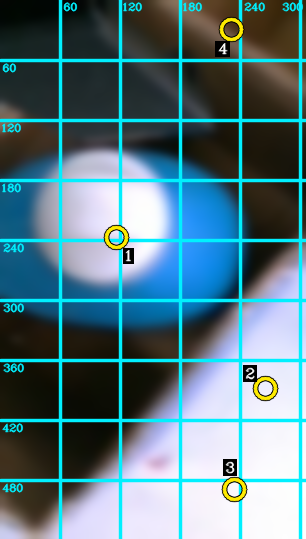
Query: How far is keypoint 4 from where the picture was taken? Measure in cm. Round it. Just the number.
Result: 29
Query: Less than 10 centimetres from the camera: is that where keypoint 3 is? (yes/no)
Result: No.
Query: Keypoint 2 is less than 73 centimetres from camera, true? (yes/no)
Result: Yes.
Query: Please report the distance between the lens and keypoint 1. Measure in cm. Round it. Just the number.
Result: 14
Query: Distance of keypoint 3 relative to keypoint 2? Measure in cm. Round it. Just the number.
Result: 6
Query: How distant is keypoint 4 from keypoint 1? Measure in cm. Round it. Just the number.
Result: 19
